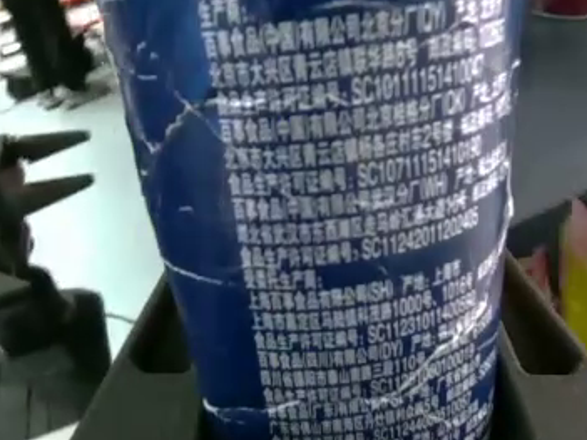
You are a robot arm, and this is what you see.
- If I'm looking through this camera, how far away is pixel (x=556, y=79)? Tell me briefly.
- About 0.300 m.
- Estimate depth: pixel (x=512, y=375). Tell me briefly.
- Somewhere near 0.081 m.
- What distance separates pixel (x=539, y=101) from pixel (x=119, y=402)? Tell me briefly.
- Just about 0.272 m.
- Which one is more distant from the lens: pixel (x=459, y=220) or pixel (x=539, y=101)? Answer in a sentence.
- Pixel (x=539, y=101) is farther.
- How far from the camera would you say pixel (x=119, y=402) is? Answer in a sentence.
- I'd say 0.078 m.
